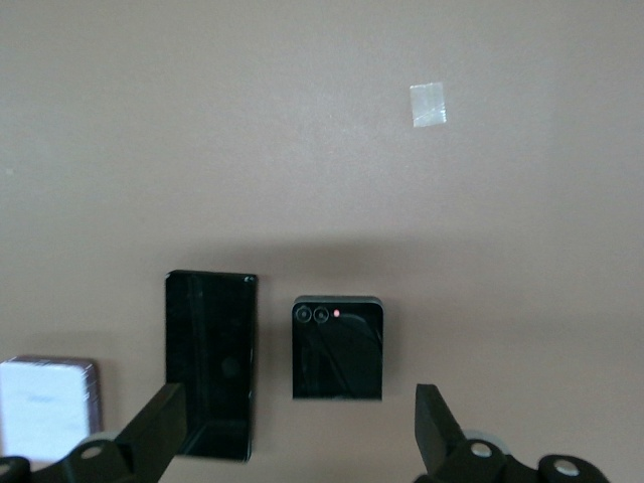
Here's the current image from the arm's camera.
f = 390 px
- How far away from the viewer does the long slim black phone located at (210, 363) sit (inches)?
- 12.3 inches
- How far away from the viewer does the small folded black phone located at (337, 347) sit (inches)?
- 11.8 inches
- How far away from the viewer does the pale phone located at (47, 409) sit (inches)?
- 12.4 inches
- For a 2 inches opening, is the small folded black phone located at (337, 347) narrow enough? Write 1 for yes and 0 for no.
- 0
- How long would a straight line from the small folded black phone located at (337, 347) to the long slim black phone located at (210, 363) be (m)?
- 0.104 meters
